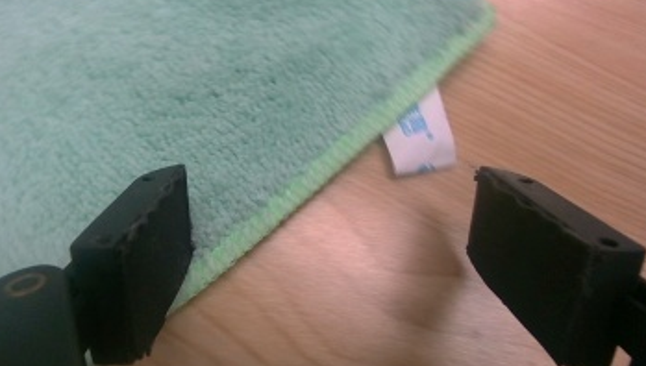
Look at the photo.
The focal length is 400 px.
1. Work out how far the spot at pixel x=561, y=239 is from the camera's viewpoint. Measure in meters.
0.069m
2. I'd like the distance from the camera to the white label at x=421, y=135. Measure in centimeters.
12.3cm
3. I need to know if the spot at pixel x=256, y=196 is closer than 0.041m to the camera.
No
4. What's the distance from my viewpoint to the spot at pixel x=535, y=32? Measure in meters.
0.145m
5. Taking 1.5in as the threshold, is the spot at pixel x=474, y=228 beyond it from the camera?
Yes
